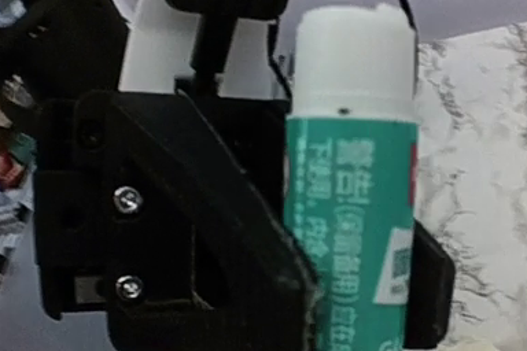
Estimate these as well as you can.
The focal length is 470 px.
the white cap breadth: 17mm.
distance from camera to the white cap: 62mm.
the green glue stick @ column 350, row 122 ↔ the white cap @ column 357, row 52 distance: 10mm.
the green glue stick distance from viewpoint: 61mm.
